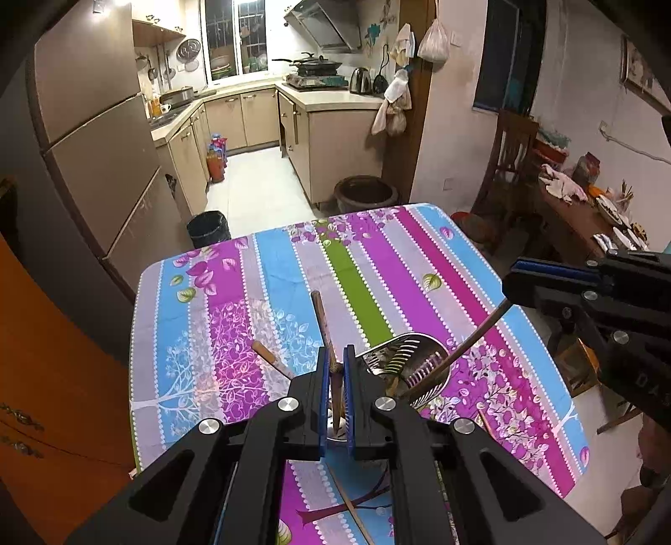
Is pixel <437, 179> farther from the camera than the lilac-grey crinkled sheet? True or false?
Not in the image.

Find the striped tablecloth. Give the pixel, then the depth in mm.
<357, 277>, 489 millimetres

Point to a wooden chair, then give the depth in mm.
<510, 159>, 1416 millimetres

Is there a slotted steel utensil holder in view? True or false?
True.

